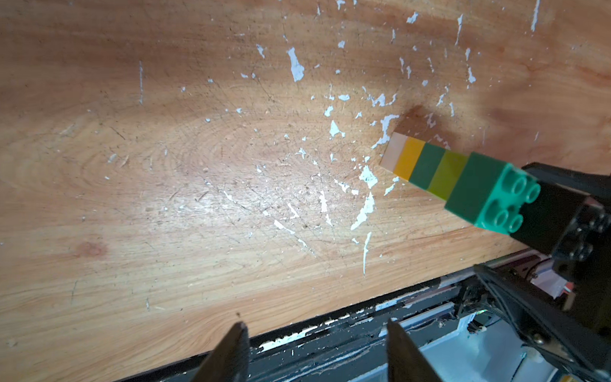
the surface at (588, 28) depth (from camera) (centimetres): 28.0
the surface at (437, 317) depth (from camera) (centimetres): 38.2
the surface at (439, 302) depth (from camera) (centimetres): 37.5
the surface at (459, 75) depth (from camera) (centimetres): 23.2
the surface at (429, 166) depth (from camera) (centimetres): 18.8
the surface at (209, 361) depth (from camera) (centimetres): 7.5
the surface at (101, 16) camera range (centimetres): 13.1
